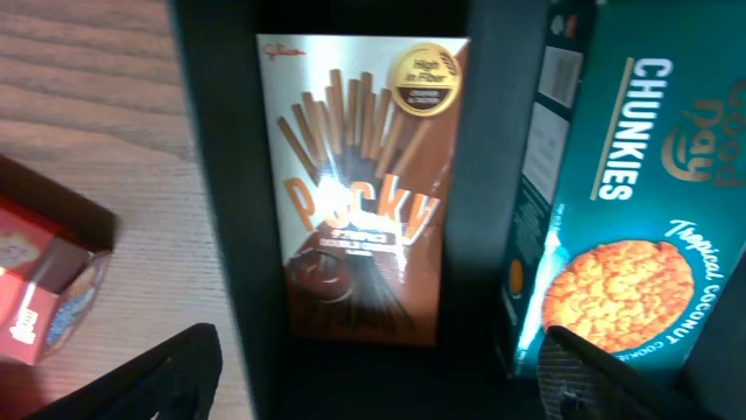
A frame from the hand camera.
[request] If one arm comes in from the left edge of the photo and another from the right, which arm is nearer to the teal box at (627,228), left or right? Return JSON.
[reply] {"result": "right"}
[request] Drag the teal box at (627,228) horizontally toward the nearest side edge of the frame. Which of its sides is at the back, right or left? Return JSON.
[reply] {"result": "left"}
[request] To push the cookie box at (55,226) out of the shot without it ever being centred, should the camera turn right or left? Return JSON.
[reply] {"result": "right"}
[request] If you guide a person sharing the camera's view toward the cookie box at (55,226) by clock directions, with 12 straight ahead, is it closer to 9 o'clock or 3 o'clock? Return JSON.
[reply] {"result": "9 o'clock"}
